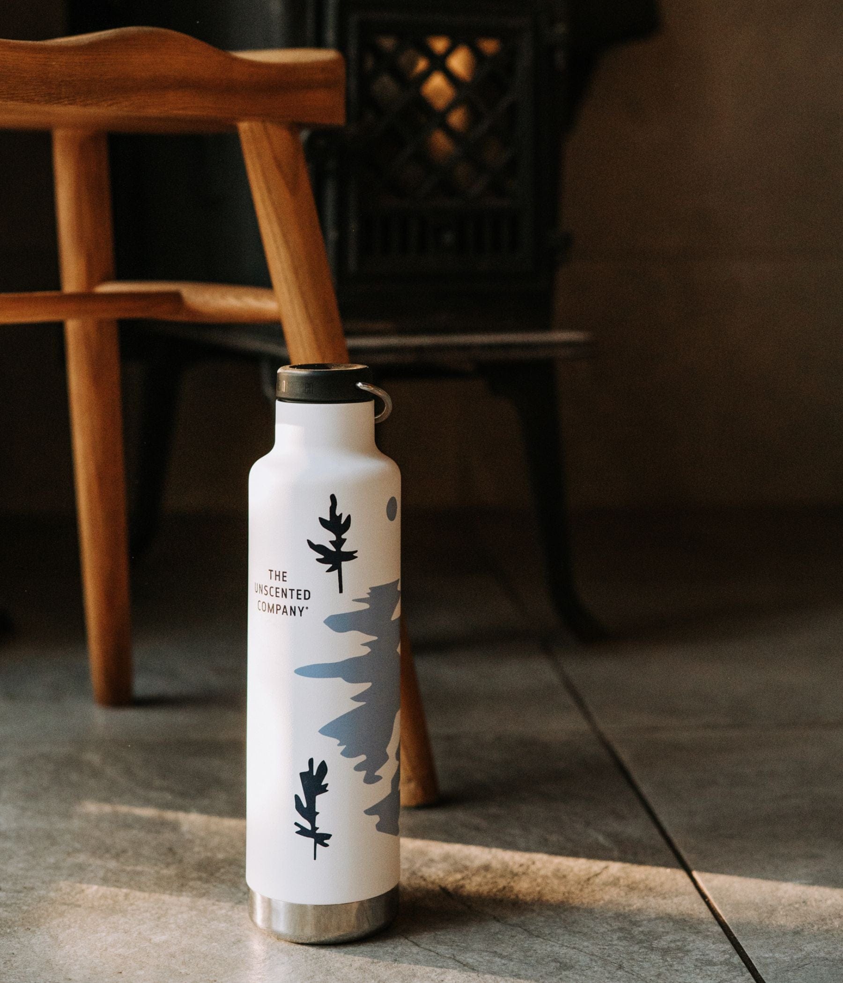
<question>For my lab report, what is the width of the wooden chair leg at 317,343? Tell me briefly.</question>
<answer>Approximately 3.3 cm.</answer>
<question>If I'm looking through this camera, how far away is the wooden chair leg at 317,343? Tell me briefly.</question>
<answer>109.8 cm.</answer>
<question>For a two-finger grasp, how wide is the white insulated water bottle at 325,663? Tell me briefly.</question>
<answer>Looks like 7.7 cm.</answer>
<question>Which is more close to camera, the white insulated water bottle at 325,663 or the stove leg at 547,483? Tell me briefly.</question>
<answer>Should be the white insulated water bottle.</answer>
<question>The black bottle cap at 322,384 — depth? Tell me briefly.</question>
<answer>98.0 cm or so.</answer>
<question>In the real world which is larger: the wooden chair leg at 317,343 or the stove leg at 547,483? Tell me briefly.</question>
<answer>Probably the wooden chair leg.</answer>
